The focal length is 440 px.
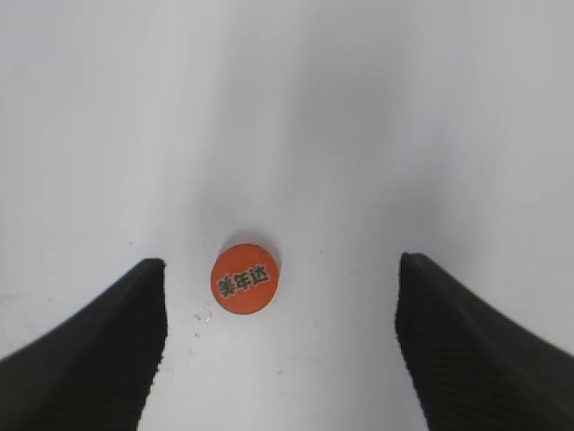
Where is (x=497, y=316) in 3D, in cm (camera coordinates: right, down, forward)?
(4.1, 2.3, 8.7)

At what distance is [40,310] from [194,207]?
8.1 cm

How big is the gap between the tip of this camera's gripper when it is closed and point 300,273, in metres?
0.077

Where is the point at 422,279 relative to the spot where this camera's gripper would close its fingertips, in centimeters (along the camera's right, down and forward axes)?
(3.2, -0.7, -1.9)

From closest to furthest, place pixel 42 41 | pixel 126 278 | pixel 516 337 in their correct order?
pixel 516 337, pixel 126 278, pixel 42 41

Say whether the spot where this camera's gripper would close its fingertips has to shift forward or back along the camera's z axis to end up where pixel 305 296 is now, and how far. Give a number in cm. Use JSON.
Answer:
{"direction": "forward", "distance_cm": 7.6}

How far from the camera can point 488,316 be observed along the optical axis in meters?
0.087

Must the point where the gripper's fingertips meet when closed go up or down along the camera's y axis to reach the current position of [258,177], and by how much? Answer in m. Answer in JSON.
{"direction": "up", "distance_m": 0.035}

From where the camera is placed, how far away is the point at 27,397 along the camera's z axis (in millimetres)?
63

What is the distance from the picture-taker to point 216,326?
0.197 meters

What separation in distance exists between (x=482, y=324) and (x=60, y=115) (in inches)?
7.34

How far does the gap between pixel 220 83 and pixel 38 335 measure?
0.450ft

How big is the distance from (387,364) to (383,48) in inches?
5.52

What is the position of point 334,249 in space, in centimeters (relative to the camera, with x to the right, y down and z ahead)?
(2.0, 2.2, 19.7)

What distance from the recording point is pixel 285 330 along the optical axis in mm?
198

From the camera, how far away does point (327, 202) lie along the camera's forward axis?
197 millimetres

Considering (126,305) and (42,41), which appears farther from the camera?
(42,41)

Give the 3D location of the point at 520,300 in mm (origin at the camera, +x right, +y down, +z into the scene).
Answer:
(103, 45, 198)

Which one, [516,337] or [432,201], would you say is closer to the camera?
[516,337]

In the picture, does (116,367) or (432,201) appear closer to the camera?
(116,367)

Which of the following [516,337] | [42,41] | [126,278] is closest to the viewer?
[516,337]

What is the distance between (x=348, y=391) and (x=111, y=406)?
0.136 meters

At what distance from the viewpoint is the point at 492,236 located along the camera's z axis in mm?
198

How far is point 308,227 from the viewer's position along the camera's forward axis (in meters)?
0.197

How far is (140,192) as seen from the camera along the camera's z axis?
19.6 cm

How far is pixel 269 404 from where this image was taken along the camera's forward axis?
0.649 feet

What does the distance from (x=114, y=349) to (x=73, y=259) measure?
0.411 ft
